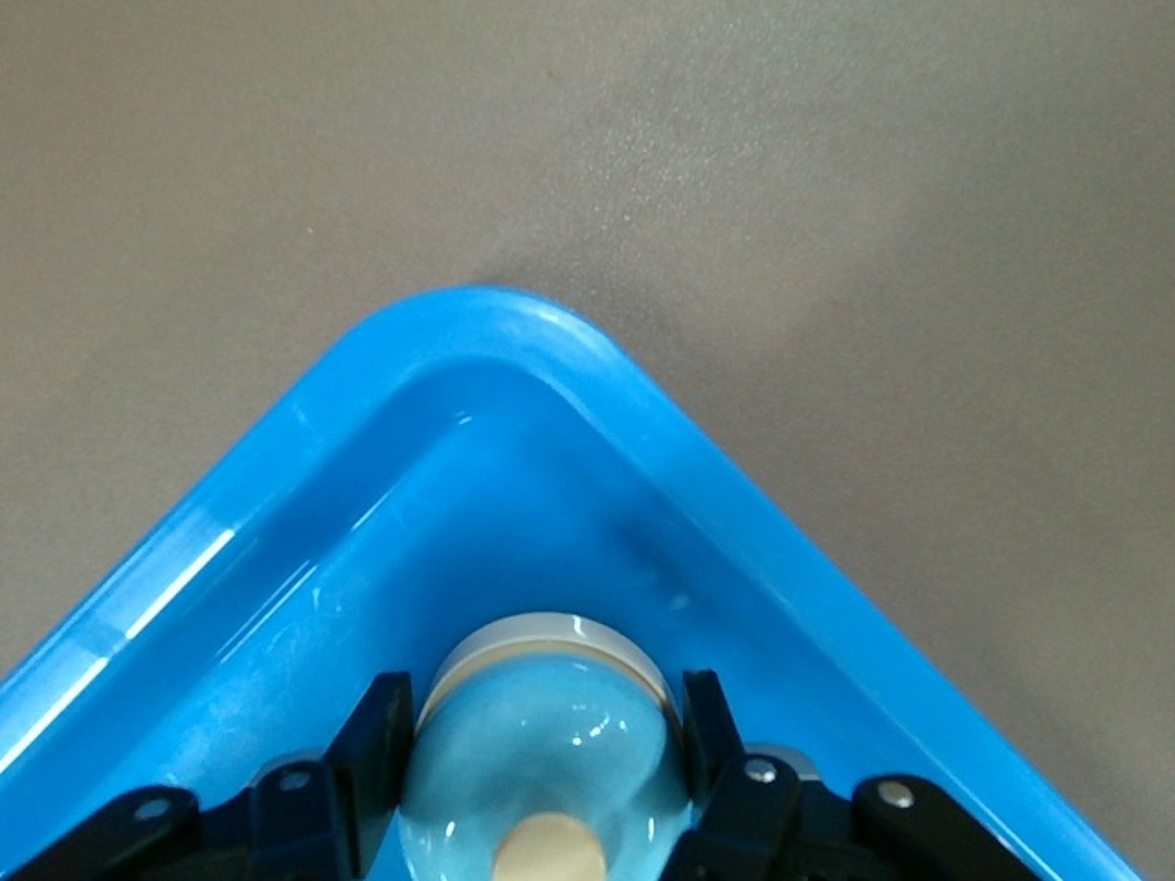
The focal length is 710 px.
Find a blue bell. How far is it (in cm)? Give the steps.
Position in the image: (531, 753)
Edge pixels: (414, 747), (682, 747)
Apparent span = 682 − 414 = 268 px
Physical span ≈ 5.0 cm
Distance from the camera = focal length × physical span / apparent span = 710 × 5.0 / 268 = 13.2 cm
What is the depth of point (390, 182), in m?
0.161
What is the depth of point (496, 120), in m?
0.161
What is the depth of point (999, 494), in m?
0.173
